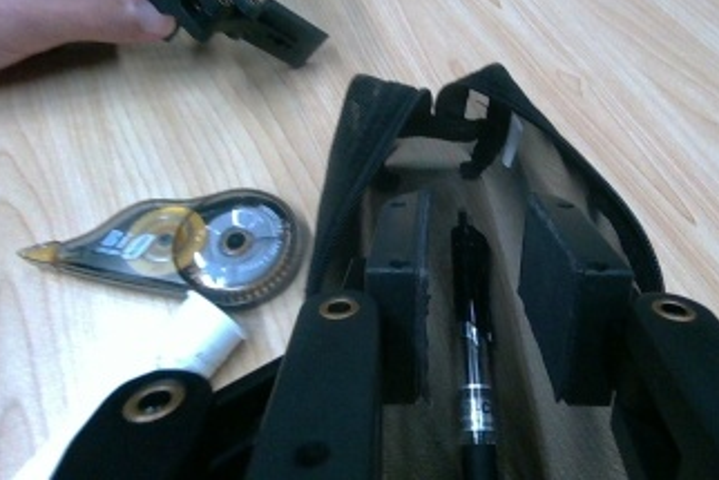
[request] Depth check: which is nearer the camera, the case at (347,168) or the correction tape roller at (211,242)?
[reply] the case
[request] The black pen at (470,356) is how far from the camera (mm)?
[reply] about 179 mm
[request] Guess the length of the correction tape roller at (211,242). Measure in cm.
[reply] about 10.4 cm
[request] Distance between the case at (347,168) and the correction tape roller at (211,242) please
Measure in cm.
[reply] about 8.4 cm
